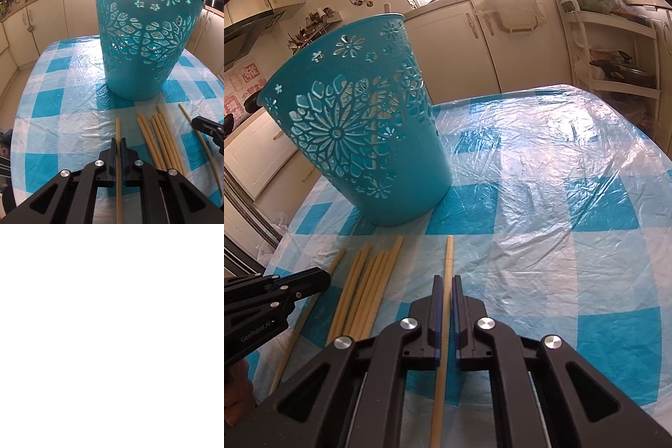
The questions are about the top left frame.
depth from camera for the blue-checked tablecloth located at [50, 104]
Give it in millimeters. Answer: It's 158 mm away.
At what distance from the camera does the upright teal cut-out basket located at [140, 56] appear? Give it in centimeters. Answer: Estimated at 9.6 cm.
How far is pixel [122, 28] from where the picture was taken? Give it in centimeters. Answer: About 7.8 cm from the camera.
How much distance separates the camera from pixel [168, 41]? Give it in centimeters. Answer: It's roughly 7.5 cm from the lens.
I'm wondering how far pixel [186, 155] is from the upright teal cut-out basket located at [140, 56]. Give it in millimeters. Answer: That's roughly 136 mm.
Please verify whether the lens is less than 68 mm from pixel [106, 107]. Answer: no
